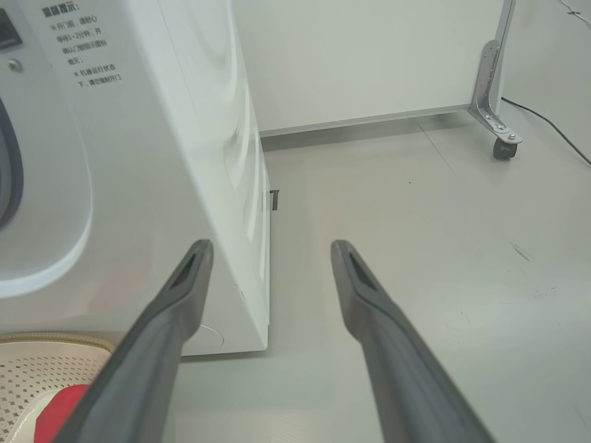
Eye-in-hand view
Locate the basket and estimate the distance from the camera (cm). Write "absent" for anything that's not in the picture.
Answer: (7, 375), 37 cm
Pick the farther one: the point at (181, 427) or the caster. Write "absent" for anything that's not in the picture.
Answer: the caster
